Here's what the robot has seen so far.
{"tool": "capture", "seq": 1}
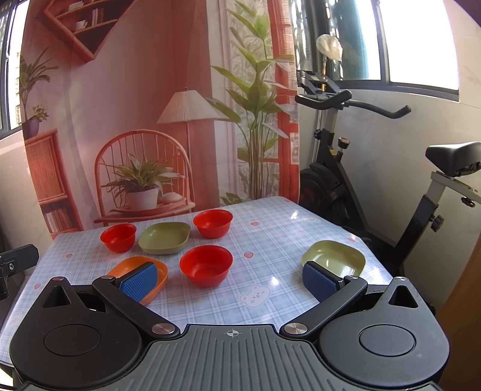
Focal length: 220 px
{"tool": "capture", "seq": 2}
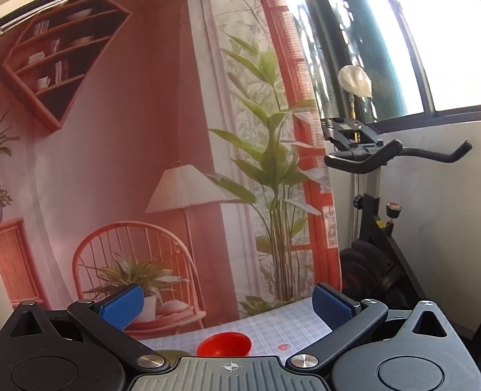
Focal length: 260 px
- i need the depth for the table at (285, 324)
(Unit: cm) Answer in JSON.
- {"answer_cm": 60.8}
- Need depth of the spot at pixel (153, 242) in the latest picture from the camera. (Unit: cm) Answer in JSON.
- {"answer_cm": 76.1}
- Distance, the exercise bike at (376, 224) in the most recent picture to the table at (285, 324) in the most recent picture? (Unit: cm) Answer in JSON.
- {"answer_cm": 48.9}
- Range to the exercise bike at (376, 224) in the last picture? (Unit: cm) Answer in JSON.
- {"answer_cm": 83.2}
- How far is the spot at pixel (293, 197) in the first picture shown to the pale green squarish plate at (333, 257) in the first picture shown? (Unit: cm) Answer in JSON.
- {"answer_cm": 59.3}
